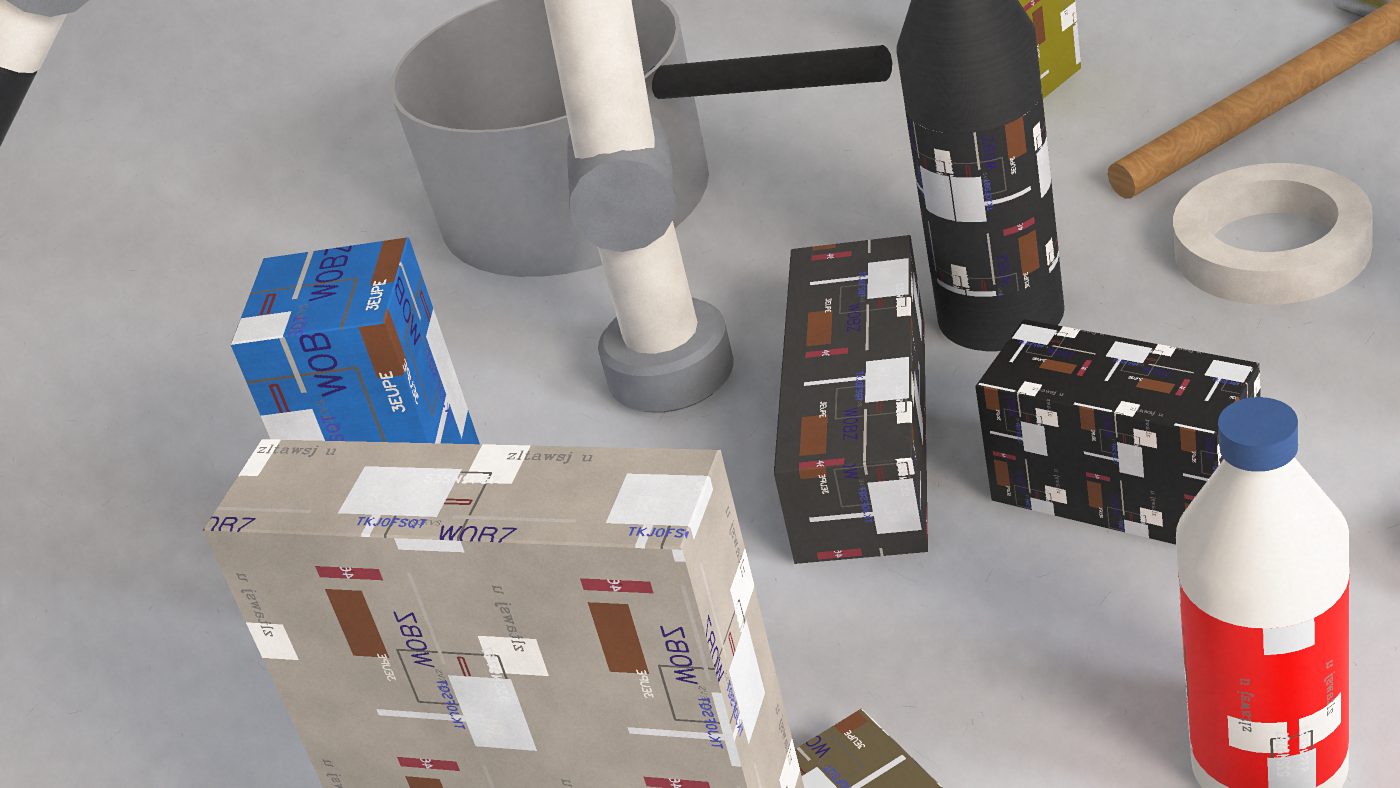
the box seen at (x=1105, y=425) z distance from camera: 0.983 m
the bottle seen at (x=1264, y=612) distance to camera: 0.789 m
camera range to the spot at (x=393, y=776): 0.790 m
